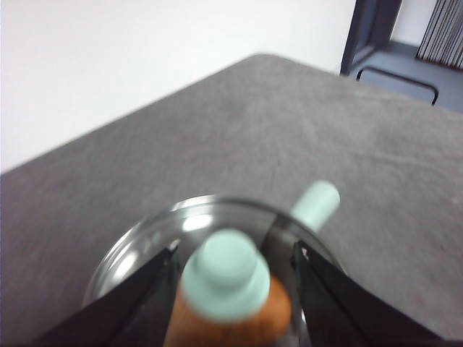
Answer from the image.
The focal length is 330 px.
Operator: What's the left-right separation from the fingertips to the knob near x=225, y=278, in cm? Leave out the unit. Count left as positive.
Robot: 0.6
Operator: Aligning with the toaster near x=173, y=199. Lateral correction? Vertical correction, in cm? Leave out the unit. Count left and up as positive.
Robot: Toaster not found.
